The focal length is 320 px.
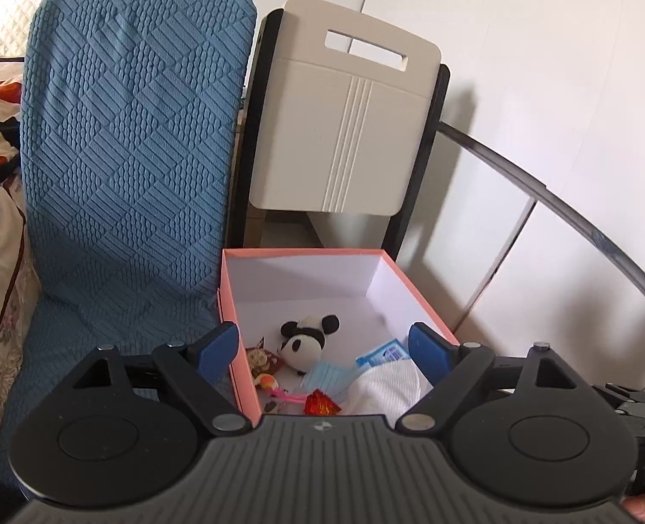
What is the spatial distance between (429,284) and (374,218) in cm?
33.5

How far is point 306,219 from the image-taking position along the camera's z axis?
5.092ft

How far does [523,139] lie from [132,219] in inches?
27.13

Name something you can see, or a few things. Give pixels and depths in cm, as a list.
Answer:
- red pouch [321, 406]: 38.9 cm
- white cloth [385, 388]: 40.4 cm
- panda plush [304, 341]: 45.5 cm
- blue textured cushion [124, 164]: 38.5 cm
- blue packet [383, 352]: 48.5 cm
- pink box [229, 301]: 40.9 cm

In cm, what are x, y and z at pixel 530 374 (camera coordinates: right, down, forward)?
(5.9, 3.3, 7.3)

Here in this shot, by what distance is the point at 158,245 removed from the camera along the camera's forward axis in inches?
18.66

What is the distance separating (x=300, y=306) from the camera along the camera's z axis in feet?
1.954

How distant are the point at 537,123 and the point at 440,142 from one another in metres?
0.274

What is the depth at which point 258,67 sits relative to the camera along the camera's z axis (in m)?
0.374

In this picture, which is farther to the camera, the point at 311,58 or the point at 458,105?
the point at 458,105

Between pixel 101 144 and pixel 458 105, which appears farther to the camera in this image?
pixel 458 105

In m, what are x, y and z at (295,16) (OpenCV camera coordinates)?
(-0.038, -0.344, 0.352)

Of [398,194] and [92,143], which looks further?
[398,194]

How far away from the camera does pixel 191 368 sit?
0.272 ft

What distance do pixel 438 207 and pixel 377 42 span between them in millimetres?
404

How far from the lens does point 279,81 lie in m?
0.400

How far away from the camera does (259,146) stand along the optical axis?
44.4 cm

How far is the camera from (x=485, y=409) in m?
0.061
